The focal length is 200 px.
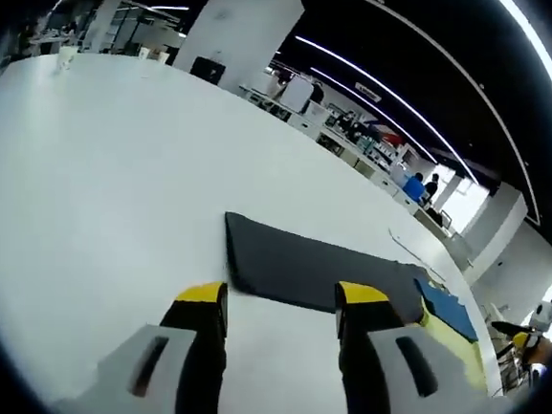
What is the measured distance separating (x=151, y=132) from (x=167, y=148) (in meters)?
0.052

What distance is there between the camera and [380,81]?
3.525 metres

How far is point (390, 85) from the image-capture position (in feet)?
11.400

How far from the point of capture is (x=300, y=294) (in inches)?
6.57

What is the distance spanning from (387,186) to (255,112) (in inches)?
77.22

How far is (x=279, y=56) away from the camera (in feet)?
15.220

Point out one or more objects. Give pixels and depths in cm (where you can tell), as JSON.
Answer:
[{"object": "white table", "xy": [88, 185]}, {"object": "garment", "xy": [446, 324]}, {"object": "dark grey template", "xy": [318, 272], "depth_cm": 20.3}]

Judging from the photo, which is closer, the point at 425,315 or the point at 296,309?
the point at 296,309

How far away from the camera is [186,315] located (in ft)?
0.236

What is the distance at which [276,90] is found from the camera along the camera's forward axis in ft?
7.025

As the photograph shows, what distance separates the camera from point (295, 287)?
0.560 ft

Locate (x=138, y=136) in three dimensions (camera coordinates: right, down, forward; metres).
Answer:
(-0.193, -0.096, 0.220)

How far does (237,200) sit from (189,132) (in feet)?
0.584

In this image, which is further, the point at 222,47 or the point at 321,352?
the point at 222,47

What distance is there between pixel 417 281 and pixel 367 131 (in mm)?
5941

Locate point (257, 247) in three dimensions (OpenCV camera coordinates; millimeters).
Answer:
(-17, 38, 187)

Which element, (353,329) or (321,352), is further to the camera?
(321,352)

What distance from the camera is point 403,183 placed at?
95.26 inches
